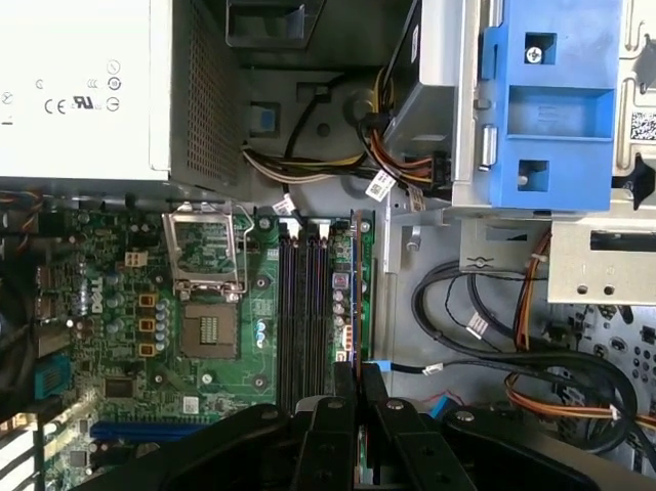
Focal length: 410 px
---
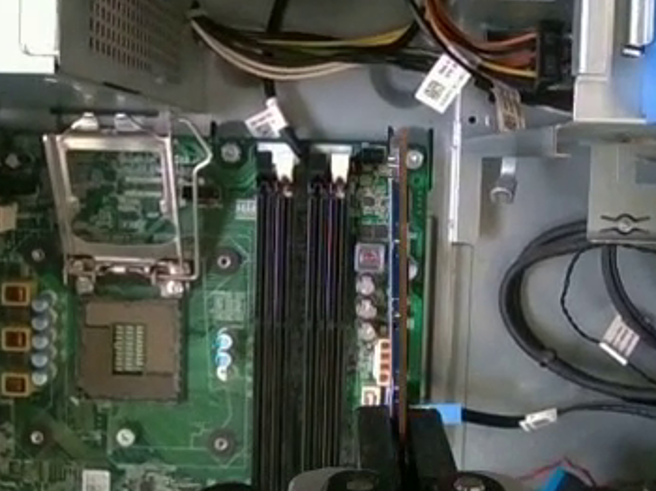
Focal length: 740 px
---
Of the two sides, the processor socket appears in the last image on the left.
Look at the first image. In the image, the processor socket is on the left.
